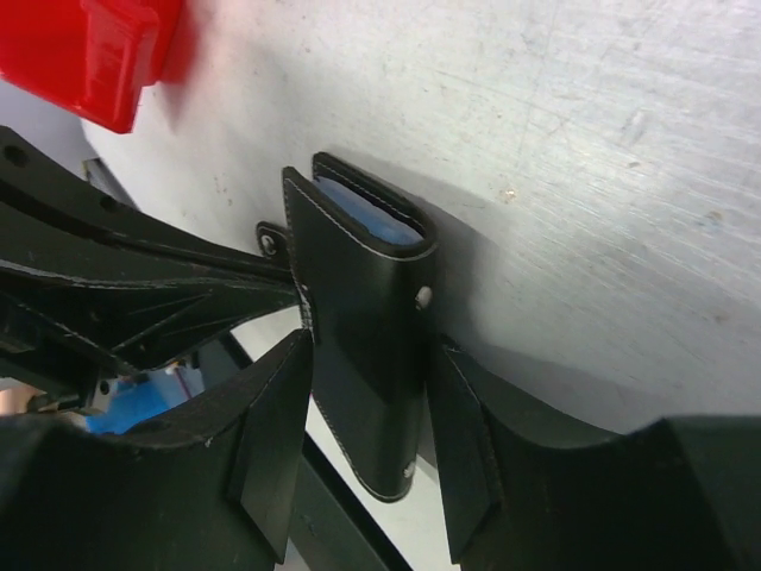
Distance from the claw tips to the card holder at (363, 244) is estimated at 4 centimetres.
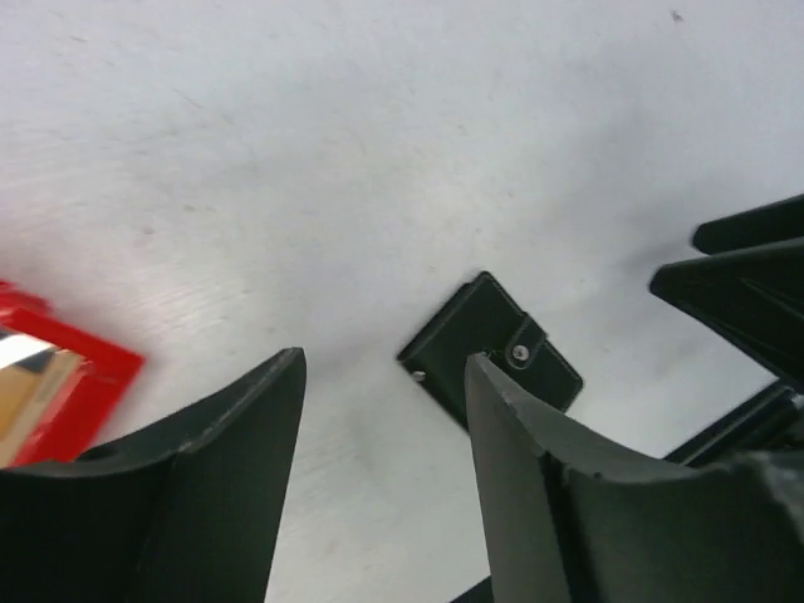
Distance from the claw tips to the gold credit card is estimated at 19 centimetres.
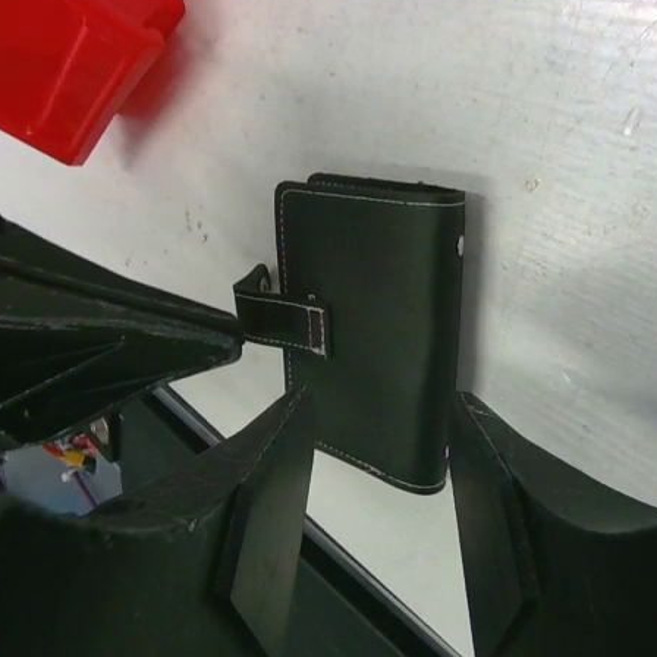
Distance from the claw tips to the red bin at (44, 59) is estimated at 28 centimetres.
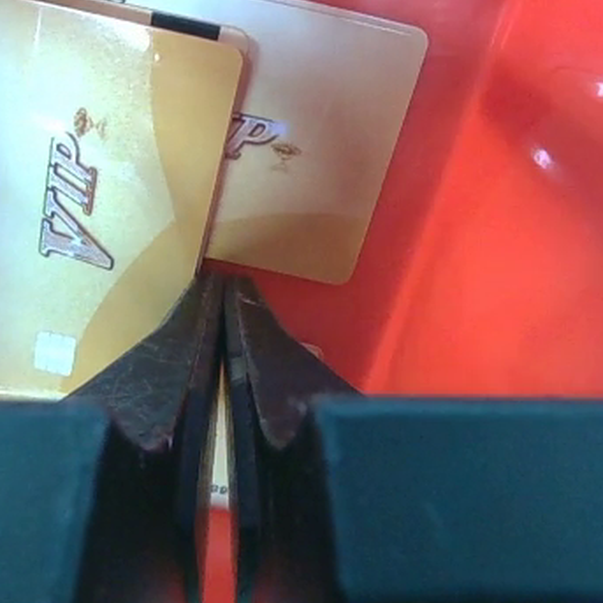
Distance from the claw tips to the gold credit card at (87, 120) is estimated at 5 centimetres.
